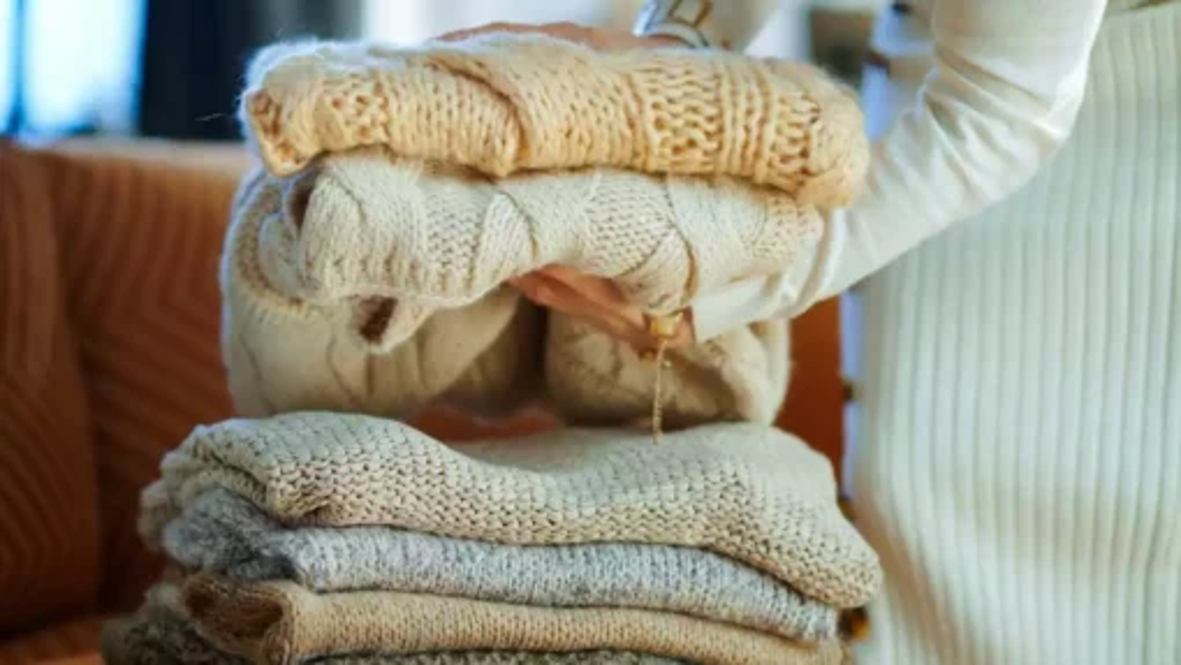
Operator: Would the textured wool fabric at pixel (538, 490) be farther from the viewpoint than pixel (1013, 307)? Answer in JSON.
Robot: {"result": false}
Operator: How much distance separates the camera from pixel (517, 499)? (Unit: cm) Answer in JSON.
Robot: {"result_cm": 100.5}
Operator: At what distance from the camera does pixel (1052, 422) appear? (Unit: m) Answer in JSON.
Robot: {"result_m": 1.177}
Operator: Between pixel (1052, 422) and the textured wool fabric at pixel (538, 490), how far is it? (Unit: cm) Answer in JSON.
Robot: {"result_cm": 33.6}
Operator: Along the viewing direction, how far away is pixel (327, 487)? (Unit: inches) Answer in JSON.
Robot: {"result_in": 38.2}
